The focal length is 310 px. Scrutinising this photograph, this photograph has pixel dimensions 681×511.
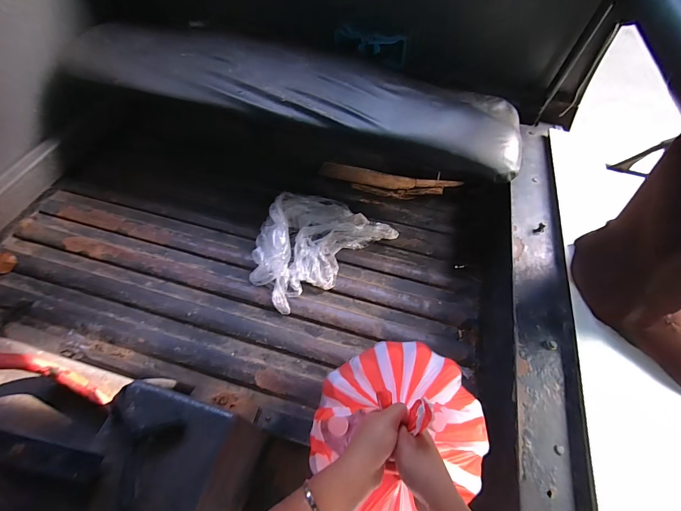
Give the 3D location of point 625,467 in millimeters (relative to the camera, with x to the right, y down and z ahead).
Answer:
(696, 519, 762)

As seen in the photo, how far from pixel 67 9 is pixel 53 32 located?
95 millimetres

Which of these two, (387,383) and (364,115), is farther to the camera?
(364,115)

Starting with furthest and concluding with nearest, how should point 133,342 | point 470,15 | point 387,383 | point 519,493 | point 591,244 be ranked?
1. point 470,15
2. point 133,342
3. point 591,244
4. point 519,493
5. point 387,383

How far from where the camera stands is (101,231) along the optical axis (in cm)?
103.6

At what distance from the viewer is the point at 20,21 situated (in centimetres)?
94.0

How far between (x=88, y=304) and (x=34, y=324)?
0.138 meters

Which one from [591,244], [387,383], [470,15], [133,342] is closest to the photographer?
[387,383]

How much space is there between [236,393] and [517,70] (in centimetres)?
131.3

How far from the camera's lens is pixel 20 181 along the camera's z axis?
101.5 cm

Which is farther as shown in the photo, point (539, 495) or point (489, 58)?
point (489, 58)

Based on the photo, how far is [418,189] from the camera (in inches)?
45.00

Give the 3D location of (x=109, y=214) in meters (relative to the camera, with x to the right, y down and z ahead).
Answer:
(-0.798, -0.144, 1.081)

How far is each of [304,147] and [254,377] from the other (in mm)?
833

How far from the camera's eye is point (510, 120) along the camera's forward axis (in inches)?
37.09

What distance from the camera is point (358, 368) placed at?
1.860ft

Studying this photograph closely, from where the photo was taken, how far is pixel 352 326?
0.891m

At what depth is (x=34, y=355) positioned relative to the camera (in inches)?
24.59

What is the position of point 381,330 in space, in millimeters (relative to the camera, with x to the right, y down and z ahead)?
(118, 216, 892)

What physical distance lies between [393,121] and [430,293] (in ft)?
1.683

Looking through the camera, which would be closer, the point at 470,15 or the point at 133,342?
the point at 133,342

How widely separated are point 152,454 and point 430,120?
3.085 ft

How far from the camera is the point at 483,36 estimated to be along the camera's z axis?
1.022 meters
